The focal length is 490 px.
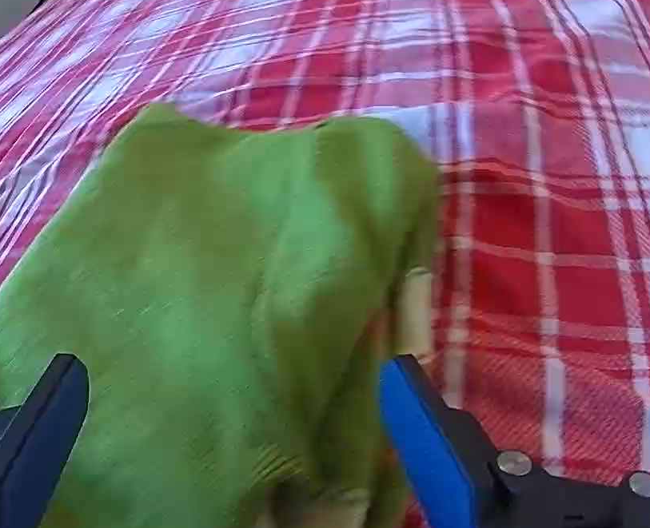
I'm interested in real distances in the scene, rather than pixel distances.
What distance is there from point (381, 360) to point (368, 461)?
39mm

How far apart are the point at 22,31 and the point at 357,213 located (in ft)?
3.852

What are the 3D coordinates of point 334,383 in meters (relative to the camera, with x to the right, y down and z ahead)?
(0.004, 0.041, 0.164)

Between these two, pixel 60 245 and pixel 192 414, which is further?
pixel 60 245

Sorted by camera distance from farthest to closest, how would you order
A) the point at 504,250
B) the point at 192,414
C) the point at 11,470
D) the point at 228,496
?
the point at 504,250 > the point at 192,414 > the point at 228,496 > the point at 11,470

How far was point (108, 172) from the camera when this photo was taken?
27.0 cm

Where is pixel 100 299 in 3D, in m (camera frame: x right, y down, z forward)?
(-0.100, 0.017, 0.203)

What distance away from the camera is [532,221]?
228 millimetres

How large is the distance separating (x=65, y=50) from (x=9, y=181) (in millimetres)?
380

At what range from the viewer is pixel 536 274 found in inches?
8.29

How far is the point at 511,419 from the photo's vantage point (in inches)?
6.62

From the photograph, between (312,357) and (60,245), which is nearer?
(312,357)

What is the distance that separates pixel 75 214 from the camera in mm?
246

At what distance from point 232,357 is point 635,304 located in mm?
173

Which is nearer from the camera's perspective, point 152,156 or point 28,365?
point 28,365

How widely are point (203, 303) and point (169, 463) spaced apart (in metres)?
0.066

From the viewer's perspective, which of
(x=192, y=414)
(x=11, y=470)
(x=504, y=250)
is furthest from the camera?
(x=504, y=250)

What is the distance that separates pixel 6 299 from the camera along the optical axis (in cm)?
20.8

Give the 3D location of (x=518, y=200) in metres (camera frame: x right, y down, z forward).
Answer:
(0.100, -0.030, 0.237)

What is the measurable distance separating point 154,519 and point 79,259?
139 millimetres

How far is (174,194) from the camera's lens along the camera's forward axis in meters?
0.250

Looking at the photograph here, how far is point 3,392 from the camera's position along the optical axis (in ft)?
0.565

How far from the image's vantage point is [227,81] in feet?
1.275
